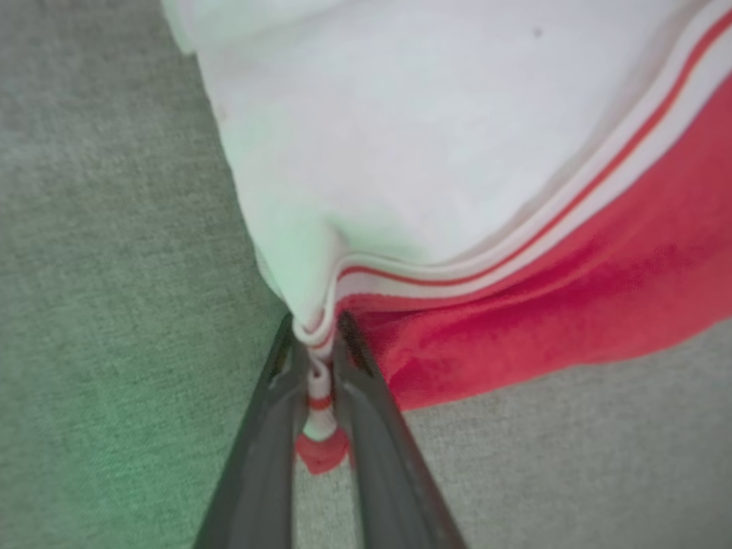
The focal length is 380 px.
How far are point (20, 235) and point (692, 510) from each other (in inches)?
10.98

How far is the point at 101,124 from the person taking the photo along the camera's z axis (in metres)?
0.08

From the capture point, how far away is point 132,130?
80 millimetres

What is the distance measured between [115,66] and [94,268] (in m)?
0.05

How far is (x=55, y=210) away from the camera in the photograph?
3.10 inches

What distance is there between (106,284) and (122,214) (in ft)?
0.06

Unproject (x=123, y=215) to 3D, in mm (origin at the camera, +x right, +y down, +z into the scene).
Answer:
(-58, -14, 83)

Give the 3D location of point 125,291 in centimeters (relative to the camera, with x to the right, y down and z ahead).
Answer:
(-5.8, 0.4, 8.5)

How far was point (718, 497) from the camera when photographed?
0.18m

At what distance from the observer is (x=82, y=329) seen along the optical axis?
0.08 m

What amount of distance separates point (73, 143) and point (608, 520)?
0.766 feet

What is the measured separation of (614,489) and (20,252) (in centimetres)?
21.9

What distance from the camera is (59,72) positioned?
73mm

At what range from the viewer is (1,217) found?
0.245 feet

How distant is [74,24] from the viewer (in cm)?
7.2

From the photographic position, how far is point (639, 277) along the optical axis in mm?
118

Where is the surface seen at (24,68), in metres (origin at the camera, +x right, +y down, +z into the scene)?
(-0.076, -0.046, 0.071)
